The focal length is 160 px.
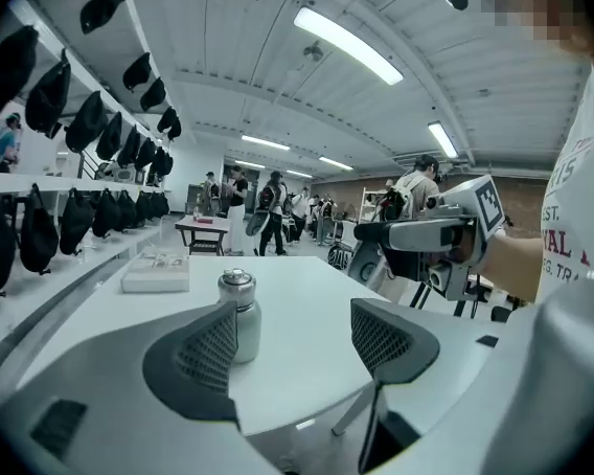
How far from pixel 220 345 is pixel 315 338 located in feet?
0.923

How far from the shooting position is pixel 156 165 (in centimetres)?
104.5

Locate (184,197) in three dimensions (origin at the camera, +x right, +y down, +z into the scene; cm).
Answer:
(-361.1, -124.3, 433.1)

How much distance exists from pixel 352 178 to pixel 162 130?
5.041 m

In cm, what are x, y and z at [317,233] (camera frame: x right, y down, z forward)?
(58.5, -10.3, 450.4)

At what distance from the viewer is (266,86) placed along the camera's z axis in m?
1.865

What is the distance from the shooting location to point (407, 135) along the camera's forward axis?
2520mm

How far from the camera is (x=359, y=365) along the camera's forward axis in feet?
0.764

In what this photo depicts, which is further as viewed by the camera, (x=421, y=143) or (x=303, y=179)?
(x=303, y=179)

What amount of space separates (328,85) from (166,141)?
7.556 ft

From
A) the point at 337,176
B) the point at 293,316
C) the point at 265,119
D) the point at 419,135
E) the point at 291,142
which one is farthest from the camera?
the point at 337,176

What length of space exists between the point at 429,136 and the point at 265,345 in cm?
404.3

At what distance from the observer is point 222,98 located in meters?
2.180

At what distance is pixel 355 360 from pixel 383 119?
11.431 feet

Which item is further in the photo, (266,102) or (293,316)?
(266,102)

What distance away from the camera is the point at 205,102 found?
224.2 cm

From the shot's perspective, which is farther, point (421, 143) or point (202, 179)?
point (202, 179)

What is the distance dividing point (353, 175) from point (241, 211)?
13.016 feet

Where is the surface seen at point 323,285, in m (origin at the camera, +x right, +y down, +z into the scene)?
(0.092, 0.166, 0.538)

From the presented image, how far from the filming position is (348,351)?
0.874 ft

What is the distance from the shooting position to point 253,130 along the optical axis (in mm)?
3514

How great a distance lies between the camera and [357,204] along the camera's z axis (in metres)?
4.791

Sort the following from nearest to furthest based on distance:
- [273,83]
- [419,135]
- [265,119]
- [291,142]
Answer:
1. [273,83]
2. [419,135]
3. [265,119]
4. [291,142]
